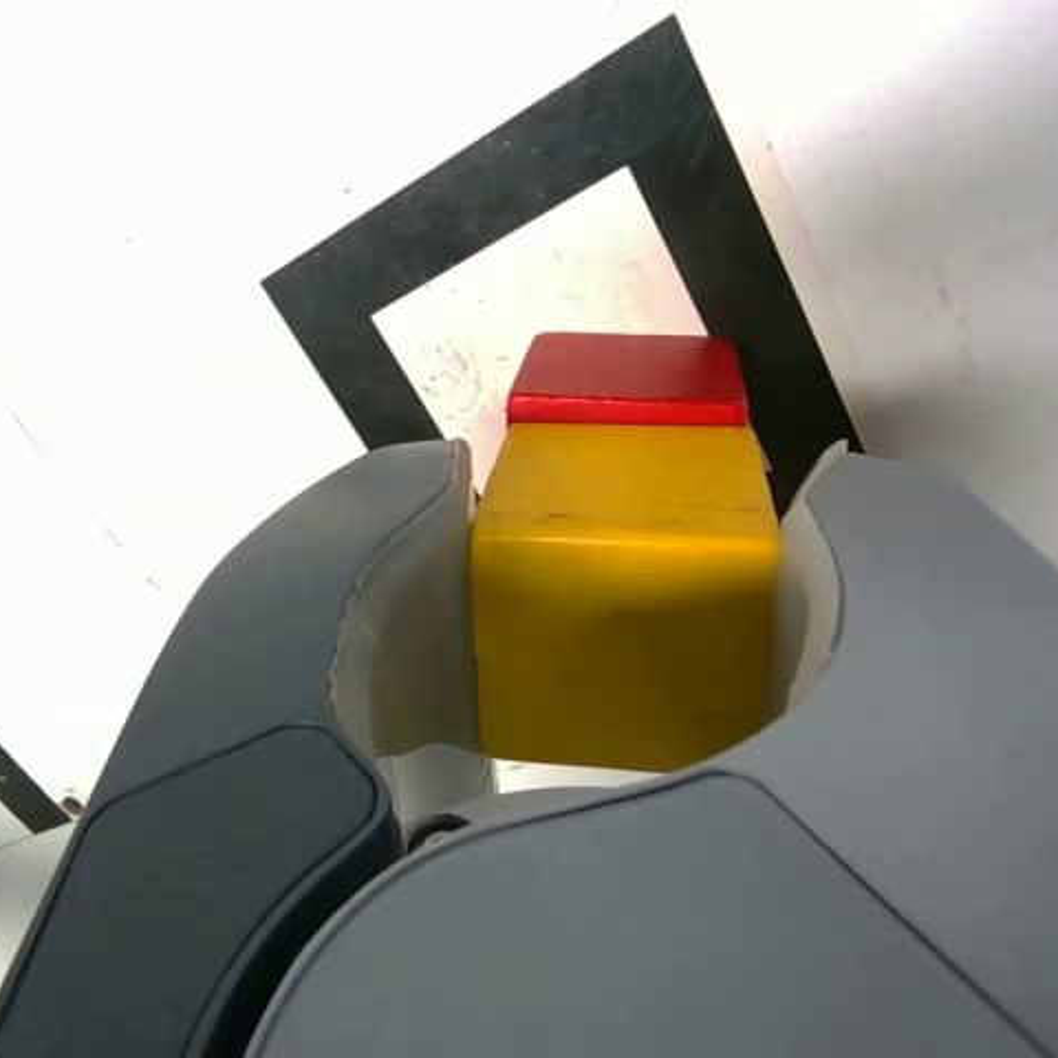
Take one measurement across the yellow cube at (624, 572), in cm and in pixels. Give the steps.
Physical size ≈ 5.3 cm
Endpoints: (624, 426), (624, 768)
Apparent size = 768 - 426 = 342 px
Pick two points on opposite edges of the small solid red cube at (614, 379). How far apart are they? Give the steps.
Physical size ≈ 3.9 cm
Endpoints: (517, 378), (741, 381)
Apparent size = √((741 - 517)² + (381 - 378)²) = 224 px
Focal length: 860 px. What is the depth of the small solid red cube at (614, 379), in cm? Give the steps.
Depth = focal length · physical size / apparent size = 860 · 3.9 / 224 = 15.0 cm
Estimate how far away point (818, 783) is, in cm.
6.1
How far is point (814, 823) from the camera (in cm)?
5.9
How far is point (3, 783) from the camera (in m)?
0.285
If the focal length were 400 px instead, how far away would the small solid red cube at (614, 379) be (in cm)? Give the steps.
Depth = focal length · physical size / apparent size = 400 · 3.9 / 224 = 7.0 cm
